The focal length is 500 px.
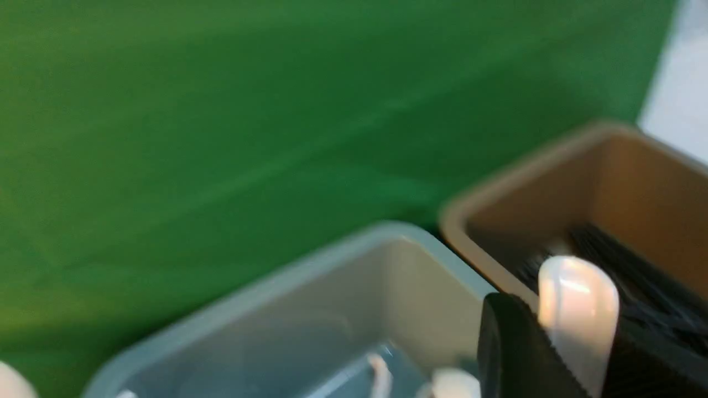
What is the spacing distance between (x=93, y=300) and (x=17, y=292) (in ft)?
0.105

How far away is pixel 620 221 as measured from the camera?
45.7 centimetres

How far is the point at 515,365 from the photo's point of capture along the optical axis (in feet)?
0.289

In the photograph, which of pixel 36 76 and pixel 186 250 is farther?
pixel 186 250

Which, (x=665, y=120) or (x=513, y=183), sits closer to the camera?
(x=513, y=183)

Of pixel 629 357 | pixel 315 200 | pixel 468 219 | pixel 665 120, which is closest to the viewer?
pixel 629 357

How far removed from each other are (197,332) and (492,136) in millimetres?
234

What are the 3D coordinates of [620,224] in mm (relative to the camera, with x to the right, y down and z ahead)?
(241, 17, 457)

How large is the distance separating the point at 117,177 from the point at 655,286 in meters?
0.410

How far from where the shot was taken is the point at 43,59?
17.2 centimetres

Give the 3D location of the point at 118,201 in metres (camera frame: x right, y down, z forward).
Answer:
(-0.104, -0.002, 0.219)

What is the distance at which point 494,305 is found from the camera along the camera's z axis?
110mm

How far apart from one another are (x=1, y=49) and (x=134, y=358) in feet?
0.503

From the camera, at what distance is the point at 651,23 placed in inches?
16.22

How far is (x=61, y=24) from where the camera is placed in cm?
17.0

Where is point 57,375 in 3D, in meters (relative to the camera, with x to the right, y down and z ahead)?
(-0.147, 0.083, 0.246)

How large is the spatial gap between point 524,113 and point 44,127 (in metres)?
0.298

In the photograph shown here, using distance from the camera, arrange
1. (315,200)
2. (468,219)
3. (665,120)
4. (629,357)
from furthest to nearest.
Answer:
1. (665,120)
2. (468,219)
3. (315,200)
4. (629,357)

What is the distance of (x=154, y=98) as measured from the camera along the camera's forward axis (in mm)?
201

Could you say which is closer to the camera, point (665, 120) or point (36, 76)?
point (36, 76)

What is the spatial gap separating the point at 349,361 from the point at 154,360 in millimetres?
152

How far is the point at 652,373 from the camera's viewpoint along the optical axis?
87mm

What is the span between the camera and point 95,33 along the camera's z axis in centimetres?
17.7
